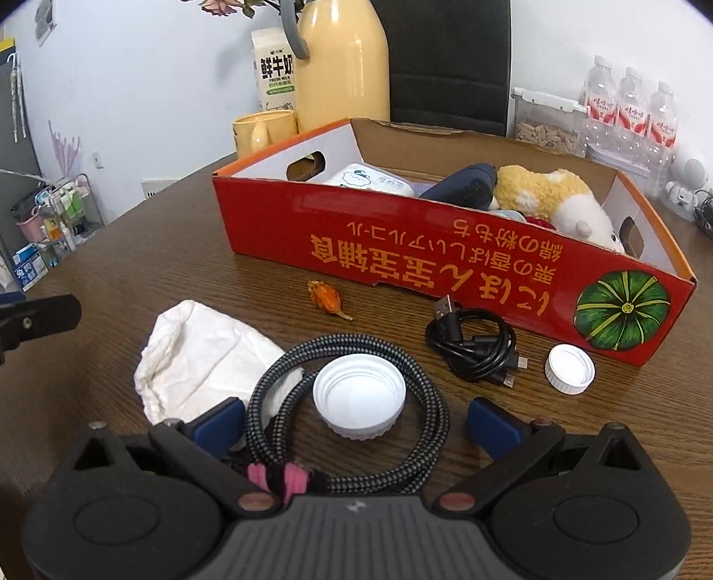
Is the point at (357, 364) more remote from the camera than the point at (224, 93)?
No
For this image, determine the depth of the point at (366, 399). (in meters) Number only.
0.140
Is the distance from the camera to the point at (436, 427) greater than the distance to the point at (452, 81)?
No
